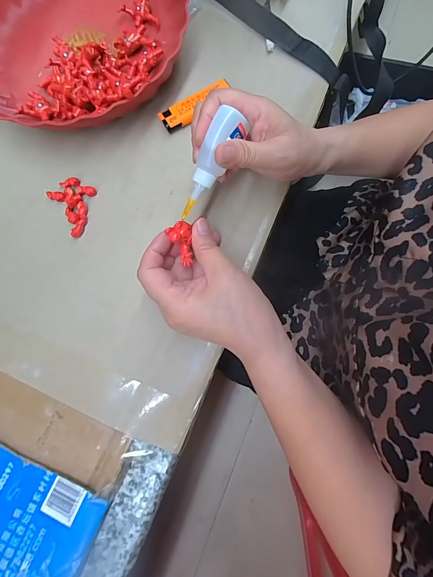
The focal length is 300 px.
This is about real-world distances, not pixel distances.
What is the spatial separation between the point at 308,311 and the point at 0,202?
358mm

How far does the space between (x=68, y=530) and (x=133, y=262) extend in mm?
199

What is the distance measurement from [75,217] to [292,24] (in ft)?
1.037

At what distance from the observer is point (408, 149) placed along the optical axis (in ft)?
0.839

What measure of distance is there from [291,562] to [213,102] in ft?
4.204

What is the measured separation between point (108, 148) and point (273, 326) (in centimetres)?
24.6

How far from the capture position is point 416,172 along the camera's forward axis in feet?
0.678

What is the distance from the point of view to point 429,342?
17.5 cm

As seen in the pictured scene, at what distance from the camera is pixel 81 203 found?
0.950 ft

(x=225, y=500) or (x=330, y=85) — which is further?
(x=225, y=500)

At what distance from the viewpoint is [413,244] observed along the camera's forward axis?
20.1 cm

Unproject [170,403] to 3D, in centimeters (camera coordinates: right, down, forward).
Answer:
(-3.4, 8.6, 28.1)

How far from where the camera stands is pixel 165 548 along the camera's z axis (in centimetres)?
99.3

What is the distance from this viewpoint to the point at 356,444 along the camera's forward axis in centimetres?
25.0

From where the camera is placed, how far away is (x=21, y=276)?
0.982 feet

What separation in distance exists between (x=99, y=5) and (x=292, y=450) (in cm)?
50.5

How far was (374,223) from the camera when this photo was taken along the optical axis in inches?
9.40

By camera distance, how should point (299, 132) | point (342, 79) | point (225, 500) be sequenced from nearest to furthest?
point (299, 132) < point (342, 79) < point (225, 500)

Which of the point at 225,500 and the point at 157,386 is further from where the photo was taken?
the point at 225,500

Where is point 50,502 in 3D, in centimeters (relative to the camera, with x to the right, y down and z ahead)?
(-11.8, 14.7, 27.9)

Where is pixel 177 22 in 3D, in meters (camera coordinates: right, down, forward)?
(-0.043, -0.294, 0.273)

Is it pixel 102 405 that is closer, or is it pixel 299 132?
pixel 299 132

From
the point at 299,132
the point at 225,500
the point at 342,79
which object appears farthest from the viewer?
the point at 225,500
